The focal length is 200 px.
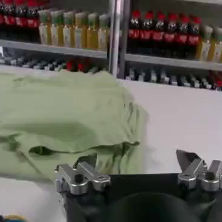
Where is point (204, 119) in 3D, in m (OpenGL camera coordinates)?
(0.186, -0.017, -0.381)

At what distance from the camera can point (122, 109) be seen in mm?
379

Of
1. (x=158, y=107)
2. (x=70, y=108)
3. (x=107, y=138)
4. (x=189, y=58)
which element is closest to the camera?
(x=107, y=138)

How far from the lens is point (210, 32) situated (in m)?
1.096

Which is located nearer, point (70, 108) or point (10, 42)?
point (70, 108)

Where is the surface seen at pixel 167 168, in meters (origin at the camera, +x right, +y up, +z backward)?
(0.074, -0.075, -0.255)

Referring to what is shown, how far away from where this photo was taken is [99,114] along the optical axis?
0.351 meters

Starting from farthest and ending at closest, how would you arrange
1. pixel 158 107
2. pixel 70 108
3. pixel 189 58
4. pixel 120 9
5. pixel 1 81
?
1. pixel 189 58
2. pixel 120 9
3. pixel 1 81
4. pixel 158 107
5. pixel 70 108

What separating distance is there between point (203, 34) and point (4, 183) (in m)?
1.232

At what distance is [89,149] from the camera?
0.281 meters

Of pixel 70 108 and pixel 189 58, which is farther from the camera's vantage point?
pixel 189 58

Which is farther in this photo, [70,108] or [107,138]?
[70,108]

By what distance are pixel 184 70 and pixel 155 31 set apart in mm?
408

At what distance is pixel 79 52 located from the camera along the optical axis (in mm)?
1256

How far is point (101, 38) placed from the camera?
1221 mm

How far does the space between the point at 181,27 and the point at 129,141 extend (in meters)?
1.060

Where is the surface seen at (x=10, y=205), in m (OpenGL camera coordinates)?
(-0.097, -0.092, -0.202)

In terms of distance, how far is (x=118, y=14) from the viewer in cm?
104.7

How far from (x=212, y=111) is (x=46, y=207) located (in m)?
0.367

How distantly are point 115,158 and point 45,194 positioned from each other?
9.5 cm

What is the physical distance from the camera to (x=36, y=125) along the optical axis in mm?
306

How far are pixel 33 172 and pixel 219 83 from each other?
1262 mm

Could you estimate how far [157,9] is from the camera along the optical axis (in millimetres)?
1352
